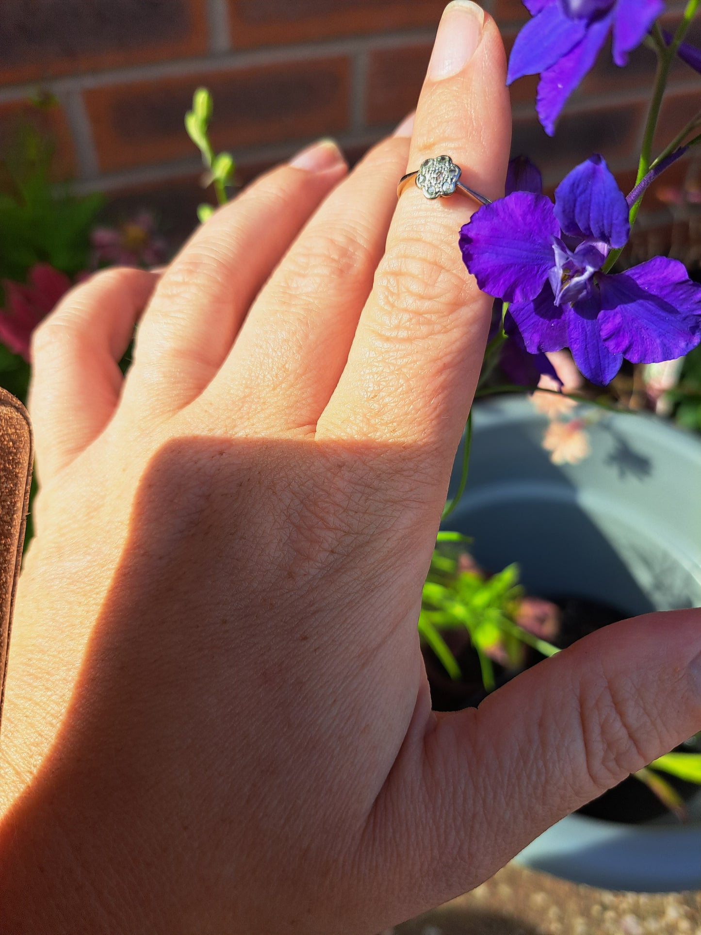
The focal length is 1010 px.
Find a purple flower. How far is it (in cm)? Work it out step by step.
Location: (515, 345)
Edges: (521, 156), (521, 384)
Size in pixels = 384 - 156 = 228 px
Physical size ≈ 4.2 cm
Depth = focal length × physical size / size in pixels = 1010 × 4.2 / 228 = 18.6 cm
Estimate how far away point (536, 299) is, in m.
0.159
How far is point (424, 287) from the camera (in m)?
0.189
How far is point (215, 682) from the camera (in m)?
0.183
